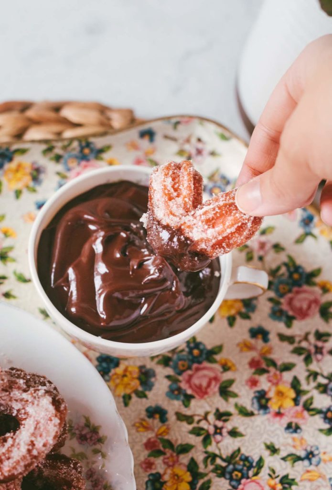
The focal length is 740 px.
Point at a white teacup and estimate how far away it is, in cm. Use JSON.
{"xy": [122, 349], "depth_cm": 30.6}
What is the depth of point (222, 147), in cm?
38.9
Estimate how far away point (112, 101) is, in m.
0.456
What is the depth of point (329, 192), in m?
0.340
